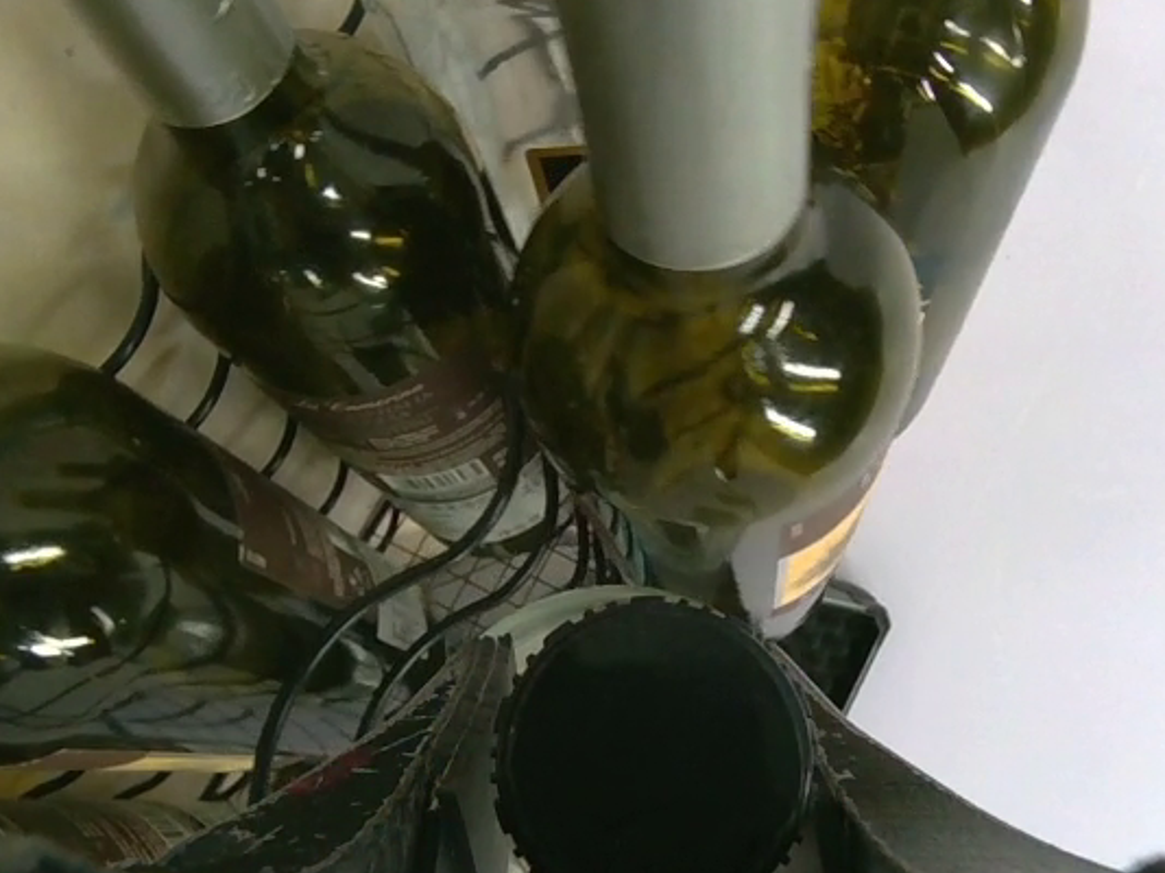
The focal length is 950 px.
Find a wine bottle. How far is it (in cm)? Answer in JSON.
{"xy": [714, 284], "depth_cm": 12.8}
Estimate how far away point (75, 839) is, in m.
0.217
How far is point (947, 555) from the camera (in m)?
0.645
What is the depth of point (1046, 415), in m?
0.597
